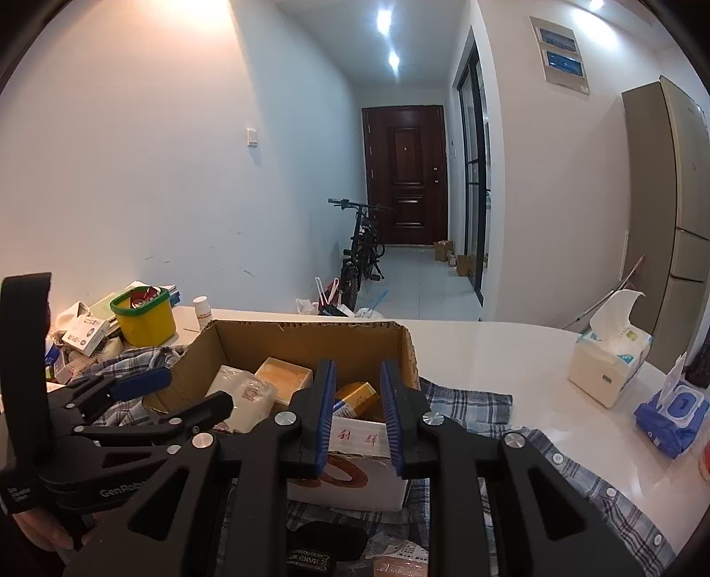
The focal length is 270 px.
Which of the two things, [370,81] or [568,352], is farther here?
[370,81]

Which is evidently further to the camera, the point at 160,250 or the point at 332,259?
the point at 332,259

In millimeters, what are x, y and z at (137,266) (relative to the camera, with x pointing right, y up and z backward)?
(-663, 92, -641)

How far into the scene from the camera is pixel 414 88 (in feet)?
10.019

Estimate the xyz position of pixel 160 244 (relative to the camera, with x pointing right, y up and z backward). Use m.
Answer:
(-0.641, 0.171, -0.728)

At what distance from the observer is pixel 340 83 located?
2.404 m

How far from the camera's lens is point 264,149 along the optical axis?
4.163 ft

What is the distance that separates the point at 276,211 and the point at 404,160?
2.842 meters

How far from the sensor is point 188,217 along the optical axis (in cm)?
84.2

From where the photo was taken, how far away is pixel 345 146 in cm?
270.5

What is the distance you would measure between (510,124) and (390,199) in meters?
2.888

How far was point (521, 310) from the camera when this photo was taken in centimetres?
140.1

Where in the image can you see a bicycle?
(362,249)

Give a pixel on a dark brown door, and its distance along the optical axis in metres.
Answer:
(406, 173), 3.650 metres

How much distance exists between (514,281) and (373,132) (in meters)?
3.224

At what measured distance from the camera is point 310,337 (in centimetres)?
25.5

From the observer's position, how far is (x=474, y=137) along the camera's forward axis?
2.059m

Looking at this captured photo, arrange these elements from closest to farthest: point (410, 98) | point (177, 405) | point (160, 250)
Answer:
1. point (177, 405)
2. point (160, 250)
3. point (410, 98)

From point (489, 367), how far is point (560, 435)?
14.4 centimetres
